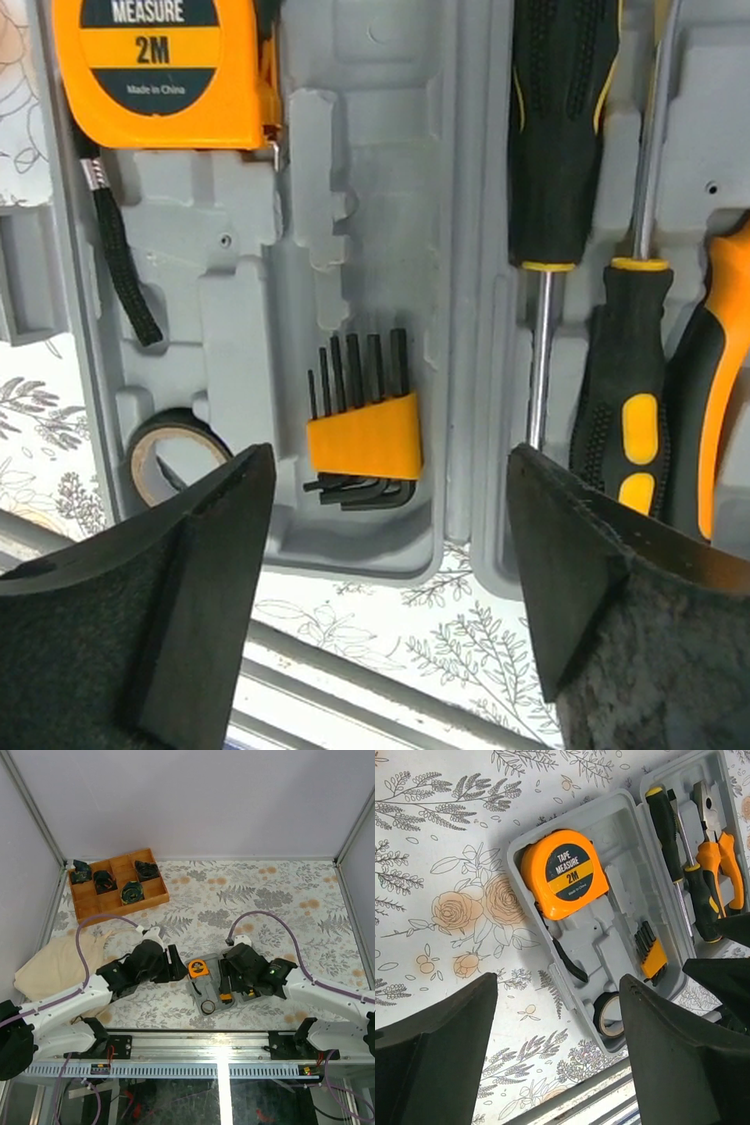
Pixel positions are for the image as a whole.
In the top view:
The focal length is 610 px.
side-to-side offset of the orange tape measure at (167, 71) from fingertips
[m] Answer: Left 0.060 m.
